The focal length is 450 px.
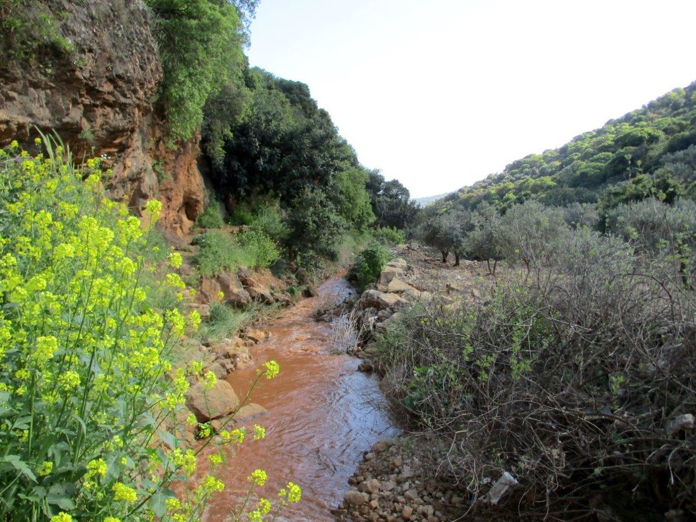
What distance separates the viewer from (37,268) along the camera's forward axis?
3023 millimetres

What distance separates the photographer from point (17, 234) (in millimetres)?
3650

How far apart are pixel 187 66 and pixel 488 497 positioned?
34.6 feet

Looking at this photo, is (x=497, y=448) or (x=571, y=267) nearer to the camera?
(x=497, y=448)

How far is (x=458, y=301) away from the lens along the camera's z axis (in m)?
5.94

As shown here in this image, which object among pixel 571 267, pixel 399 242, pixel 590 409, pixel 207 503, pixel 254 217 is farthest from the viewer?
pixel 399 242

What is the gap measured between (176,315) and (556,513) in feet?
9.83

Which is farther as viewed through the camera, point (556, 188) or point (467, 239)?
point (556, 188)

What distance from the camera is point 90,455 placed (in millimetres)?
2041

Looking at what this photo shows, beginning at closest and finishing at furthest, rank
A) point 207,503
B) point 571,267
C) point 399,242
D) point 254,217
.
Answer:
point 207,503 < point 571,267 < point 254,217 < point 399,242

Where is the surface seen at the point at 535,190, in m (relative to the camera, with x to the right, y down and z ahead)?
(12.48, -4.69, 29.81)

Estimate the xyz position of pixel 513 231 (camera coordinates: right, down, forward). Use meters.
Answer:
(4.06, -0.72, 11.00)

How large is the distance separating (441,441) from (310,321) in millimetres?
7580

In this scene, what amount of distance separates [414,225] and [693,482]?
80.9 ft

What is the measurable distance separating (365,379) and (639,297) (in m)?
4.48

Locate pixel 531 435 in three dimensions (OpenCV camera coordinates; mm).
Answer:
(1407, 1336, 3436)

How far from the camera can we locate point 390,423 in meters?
5.65

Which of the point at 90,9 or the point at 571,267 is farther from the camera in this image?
the point at 90,9

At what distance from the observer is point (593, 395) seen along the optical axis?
3424mm

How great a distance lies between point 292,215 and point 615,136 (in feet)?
86.7

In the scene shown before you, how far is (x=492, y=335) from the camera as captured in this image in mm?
4555

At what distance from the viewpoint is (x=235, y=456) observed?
16.2 ft

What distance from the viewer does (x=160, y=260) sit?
7.77 metres
